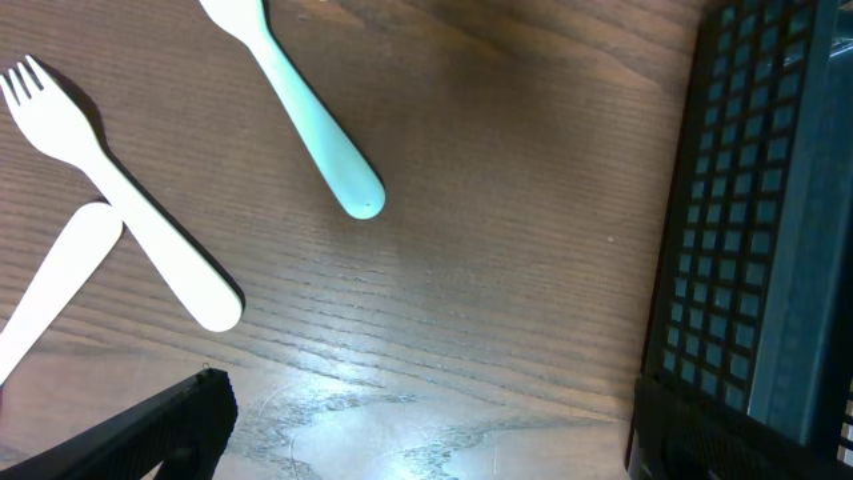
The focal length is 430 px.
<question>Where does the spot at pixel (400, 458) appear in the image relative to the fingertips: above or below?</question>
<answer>below</answer>
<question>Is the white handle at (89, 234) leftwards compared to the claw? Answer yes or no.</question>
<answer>yes</answer>
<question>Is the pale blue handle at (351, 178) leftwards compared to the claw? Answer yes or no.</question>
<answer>yes</answer>
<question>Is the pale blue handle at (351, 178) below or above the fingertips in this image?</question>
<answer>above</answer>
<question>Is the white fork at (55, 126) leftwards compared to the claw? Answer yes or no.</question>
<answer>yes</answer>
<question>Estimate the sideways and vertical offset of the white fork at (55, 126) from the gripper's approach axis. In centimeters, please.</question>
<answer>left 17.6 cm / up 3.2 cm</answer>
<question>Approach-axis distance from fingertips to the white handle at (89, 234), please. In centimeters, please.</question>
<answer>11.7 cm</answer>
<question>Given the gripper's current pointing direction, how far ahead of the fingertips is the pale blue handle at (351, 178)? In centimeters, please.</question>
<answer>13.7 cm</answer>
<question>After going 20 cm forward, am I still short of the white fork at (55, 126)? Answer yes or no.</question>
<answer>no</answer>
